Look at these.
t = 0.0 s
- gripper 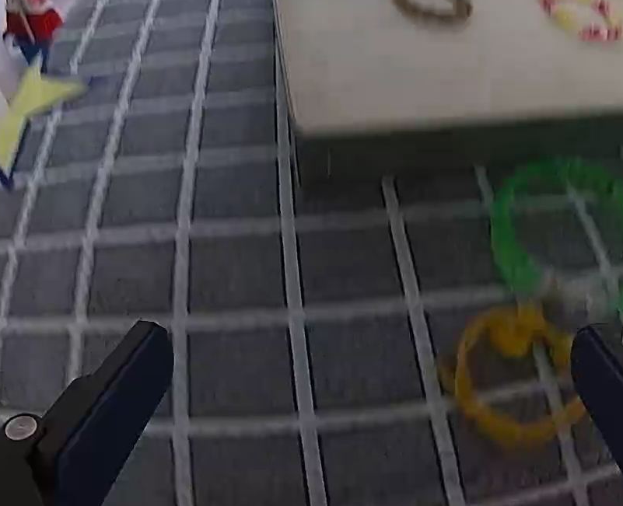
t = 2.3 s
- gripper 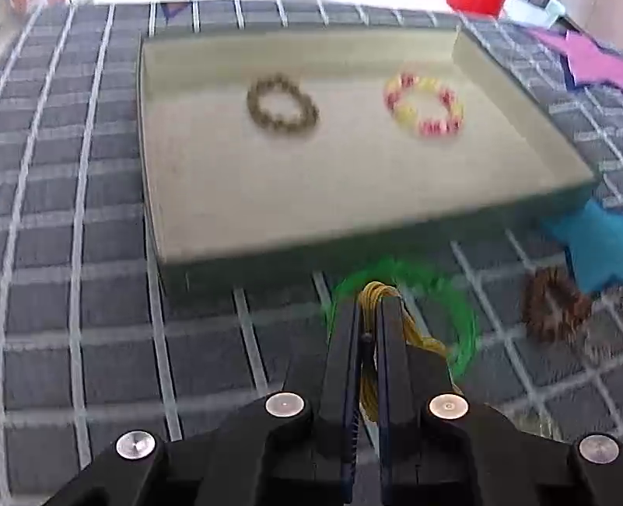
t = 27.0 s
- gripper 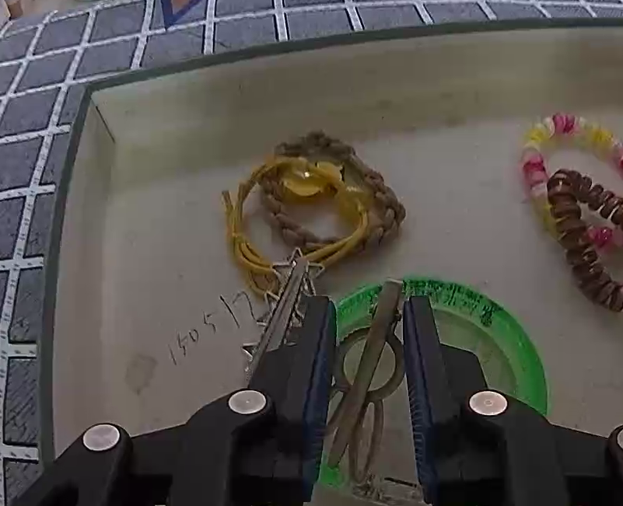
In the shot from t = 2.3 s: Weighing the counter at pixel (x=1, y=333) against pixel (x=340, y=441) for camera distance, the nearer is pixel (x=340, y=441).
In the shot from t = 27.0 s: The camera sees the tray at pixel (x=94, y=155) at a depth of 18.2 centimetres.
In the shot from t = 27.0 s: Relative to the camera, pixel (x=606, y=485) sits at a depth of 6.1 centimetres.
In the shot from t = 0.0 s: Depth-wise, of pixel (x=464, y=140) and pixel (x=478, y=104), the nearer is pixel (x=464, y=140).
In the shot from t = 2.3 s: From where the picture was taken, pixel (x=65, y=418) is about 18.9 centimetres away.
